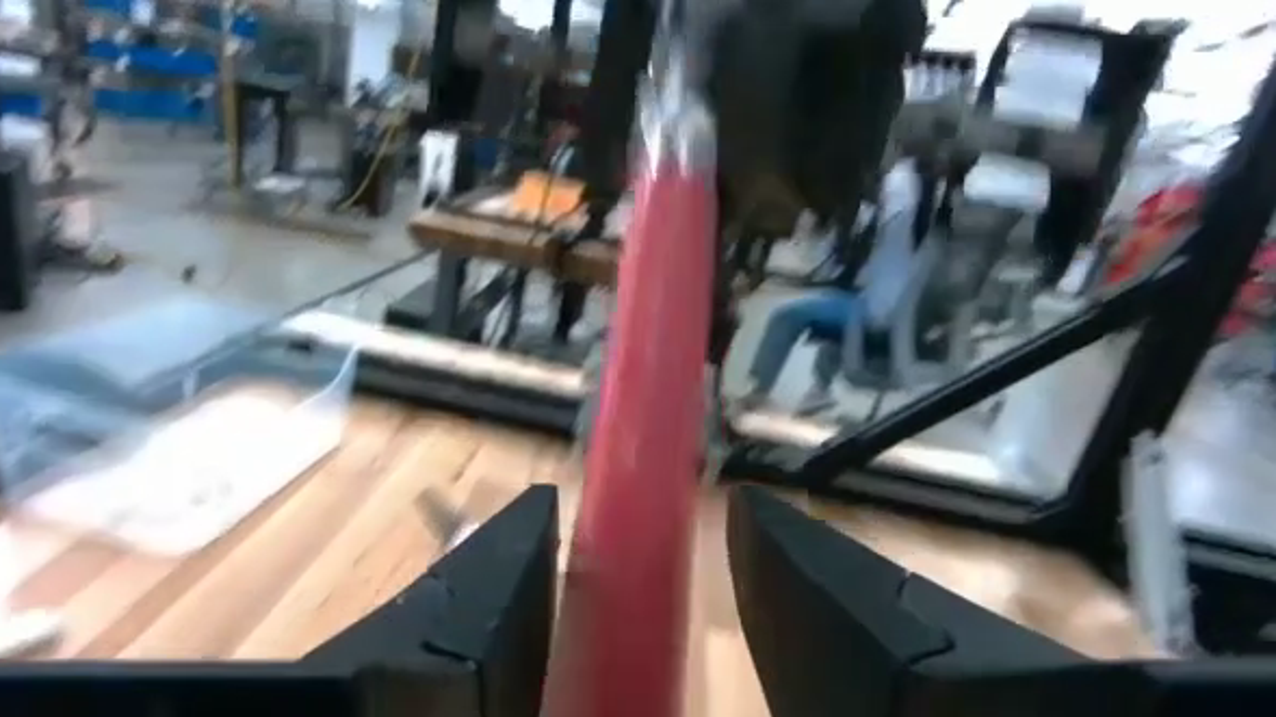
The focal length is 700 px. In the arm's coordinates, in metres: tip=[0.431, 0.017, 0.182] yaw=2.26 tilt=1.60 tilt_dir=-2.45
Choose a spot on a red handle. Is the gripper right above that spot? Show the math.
Red handle: at (638, 434)
Going straight down, the gripper lands at: (652, 518)
Offset right in the picture ≈ -0.005 m
Offset up in the picture ≈ -0.003 m
Picture right, in the arm's axes = (cos(yaw), sin(yaw)) = (cos(2.26), sin(2.26)) = (-0.636, 0.772)
Picture up, in the arm's axes = (-sin(yaw), cos(yaw)) = (-0.772, -0.636)
Move = offset right × picture right + offset up × picture up = -0.005 × (-0.636, 0.772) + (-0.003) × (-0.772, -0.636) = (0.005, -0.002) m
New position = tip + move = (0.431, 0.017) + (0.005, -0.002) = (0.436, 0.015) m
Distance to move = √(0.005² + (-0.002)²) = 0.005 m
Lined up (within 0.02 m)? 0.005 < 0.02, so yes
